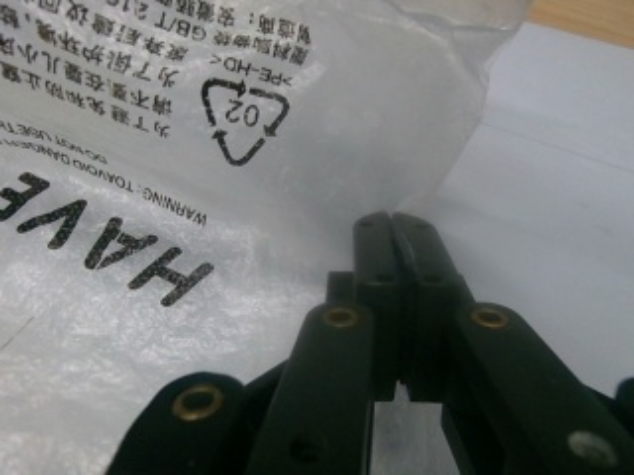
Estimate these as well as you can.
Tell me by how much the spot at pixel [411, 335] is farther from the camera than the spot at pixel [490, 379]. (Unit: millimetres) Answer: 23
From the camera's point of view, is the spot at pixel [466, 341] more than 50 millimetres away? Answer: Yes.
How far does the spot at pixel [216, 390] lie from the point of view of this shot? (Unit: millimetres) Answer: 62
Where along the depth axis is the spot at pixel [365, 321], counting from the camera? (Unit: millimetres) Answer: 71
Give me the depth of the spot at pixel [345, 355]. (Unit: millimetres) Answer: 64
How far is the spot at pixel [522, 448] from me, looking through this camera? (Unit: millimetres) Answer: 48
